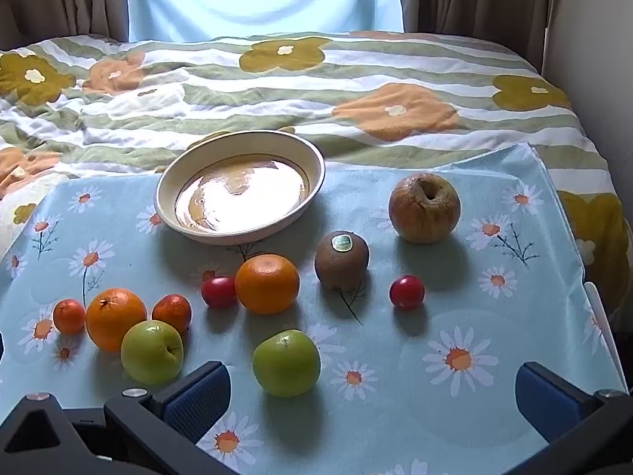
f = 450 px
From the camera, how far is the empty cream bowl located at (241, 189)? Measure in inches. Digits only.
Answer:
20
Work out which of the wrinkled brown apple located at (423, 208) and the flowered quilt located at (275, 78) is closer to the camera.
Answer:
wrinkled brown apple
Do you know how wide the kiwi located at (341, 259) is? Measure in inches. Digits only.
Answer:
2
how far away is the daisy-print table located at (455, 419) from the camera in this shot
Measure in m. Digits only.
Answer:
0.33
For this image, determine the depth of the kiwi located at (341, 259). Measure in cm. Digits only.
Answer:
40
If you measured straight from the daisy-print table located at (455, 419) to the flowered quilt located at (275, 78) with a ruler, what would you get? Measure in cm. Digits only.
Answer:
105
